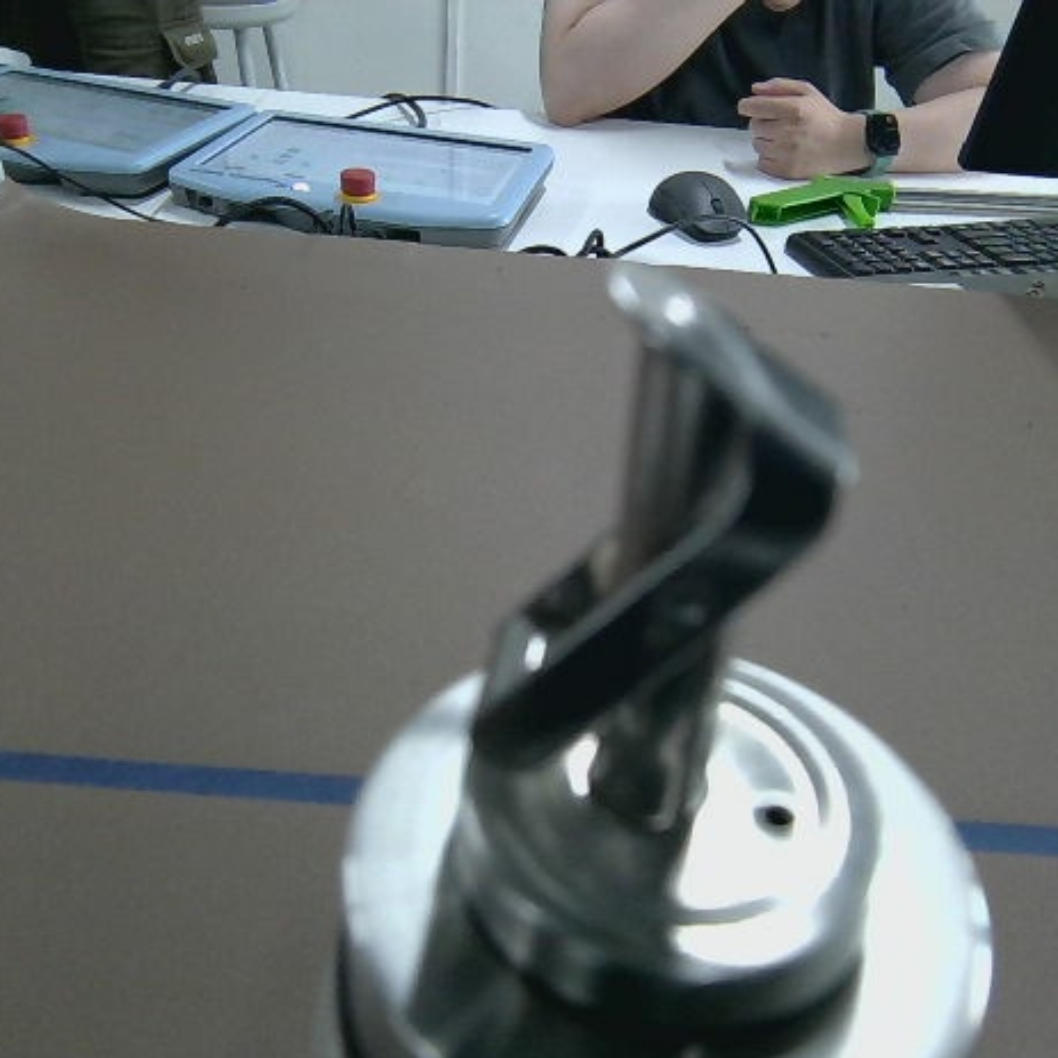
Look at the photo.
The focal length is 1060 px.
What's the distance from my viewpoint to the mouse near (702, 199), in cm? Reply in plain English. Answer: The mouse near (702, 199) appears at a camera distance of 94.9 cm.
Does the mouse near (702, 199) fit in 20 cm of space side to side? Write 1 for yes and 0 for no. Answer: 1
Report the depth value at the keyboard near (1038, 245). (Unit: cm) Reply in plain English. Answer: The keyboard near (1038, 245) sits 93.3 cm from the camera.
